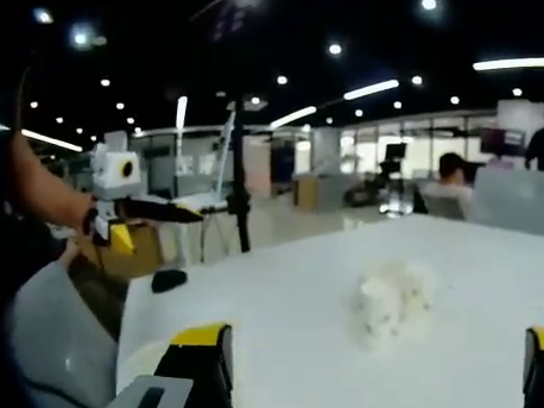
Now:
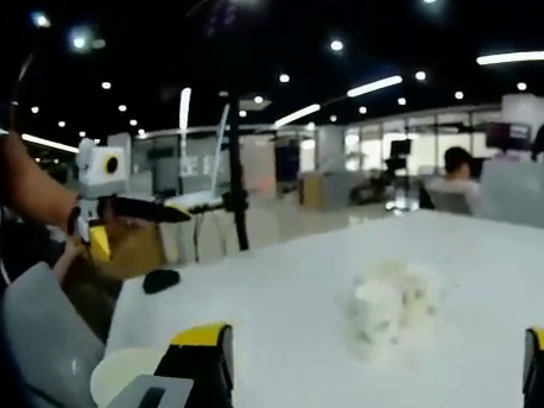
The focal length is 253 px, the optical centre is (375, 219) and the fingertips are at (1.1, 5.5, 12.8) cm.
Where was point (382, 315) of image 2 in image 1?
[383, 310]
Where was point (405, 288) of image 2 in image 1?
[403, 287]
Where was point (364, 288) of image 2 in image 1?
[366, 285]
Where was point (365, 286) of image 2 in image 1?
[367, 283]
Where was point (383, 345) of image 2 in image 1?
[382, 342]
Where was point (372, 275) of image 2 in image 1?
[374, 274]
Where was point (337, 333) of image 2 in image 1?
[337, 332]
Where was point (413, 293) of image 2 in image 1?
[411, 292]
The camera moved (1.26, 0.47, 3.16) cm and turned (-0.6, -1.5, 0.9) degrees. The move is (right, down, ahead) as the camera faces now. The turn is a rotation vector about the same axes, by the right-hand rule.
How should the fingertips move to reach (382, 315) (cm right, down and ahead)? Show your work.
Same point in image 1: (383, 310)
Lens distortion: small
Without the rotation = (383, 310) rotated by (0.6, 1.5, -0.9) degrees = (391, 307)
Shift in x = 391 - 382 = 9 px, too small to triangulate
Depth ≈ 25.2 cm
Right of the camera ≈ 0.7 cm
Down from the camera ≈ 10.0 cm
From the fingertips = (right, down, depth) - fingertips = (0.7, 10.0, 25.2) - (1.1, 5.5, 12.8) = (-0.4, 4.5, 12.4) cm
Between the fingers? no
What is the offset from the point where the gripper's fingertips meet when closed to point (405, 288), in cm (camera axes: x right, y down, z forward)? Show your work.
Same point in image 1: (403, 287)
Lens distortion: small
Without the rotation = (403, 287) rotated by (0.6, 1.5, -0.9) degrees = (411, 284)
Shift in x = 411 - 405 = 6 px, too small to triangulate
Depth ≈ 29.4 cm
Right of the camera ≈ 3.6 cm
Down from the camera ≈ 8.3 cm
From the fingertips = (right, down, depth) - fingertips = (3.6, 8.3, 29.4) - (1.1, 5.5, 12.8) = (2.5, 2.8, 16.6) cm
Between the fingers? no
